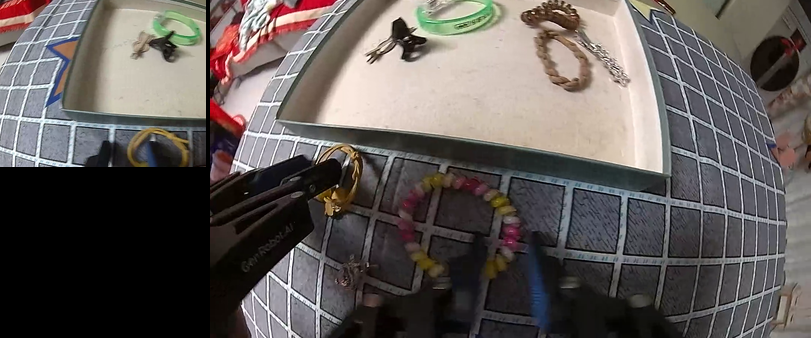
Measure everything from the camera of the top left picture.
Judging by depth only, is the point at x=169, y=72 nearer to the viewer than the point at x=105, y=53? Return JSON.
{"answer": true}
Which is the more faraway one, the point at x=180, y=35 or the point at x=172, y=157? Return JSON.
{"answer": "point at x=180, y=35"}
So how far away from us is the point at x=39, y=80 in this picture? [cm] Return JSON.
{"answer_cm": 16}
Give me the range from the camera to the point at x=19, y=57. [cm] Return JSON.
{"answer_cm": 20}
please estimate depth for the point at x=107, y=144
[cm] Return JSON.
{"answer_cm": 11}
